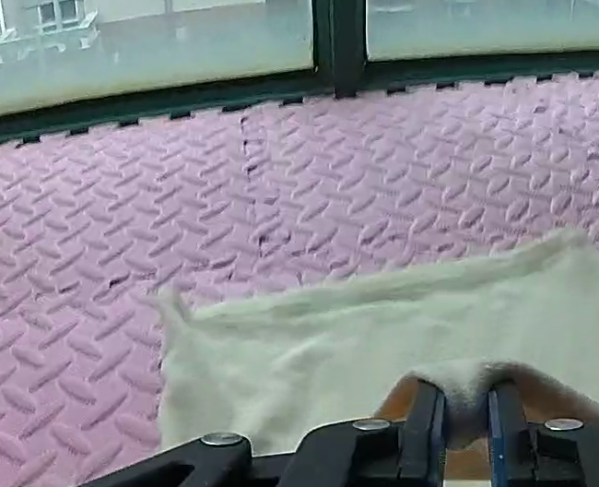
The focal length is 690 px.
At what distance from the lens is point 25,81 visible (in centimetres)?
71.9

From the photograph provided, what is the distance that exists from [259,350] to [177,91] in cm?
43.1

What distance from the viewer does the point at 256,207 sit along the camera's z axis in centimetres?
52.8

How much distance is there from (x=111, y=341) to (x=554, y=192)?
34.5 cm

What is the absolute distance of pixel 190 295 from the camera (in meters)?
0.441

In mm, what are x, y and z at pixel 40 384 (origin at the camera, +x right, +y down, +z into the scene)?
(-157, 81, 381)

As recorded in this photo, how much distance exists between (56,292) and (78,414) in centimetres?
12.3

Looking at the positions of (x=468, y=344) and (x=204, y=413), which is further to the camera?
(x=468, y=344)

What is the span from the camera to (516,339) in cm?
36.4

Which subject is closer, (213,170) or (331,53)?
(213,170)

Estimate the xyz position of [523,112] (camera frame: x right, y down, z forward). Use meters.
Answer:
(0.219, -0.130, 0.643)

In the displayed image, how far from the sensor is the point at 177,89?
28.96 inches

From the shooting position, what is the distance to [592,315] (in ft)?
1.212

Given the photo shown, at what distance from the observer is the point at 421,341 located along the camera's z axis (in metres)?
0.374

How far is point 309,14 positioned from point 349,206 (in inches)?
11.91

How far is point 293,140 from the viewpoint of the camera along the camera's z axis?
24.61 inches

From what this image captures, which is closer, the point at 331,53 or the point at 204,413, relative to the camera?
the point at 204,413
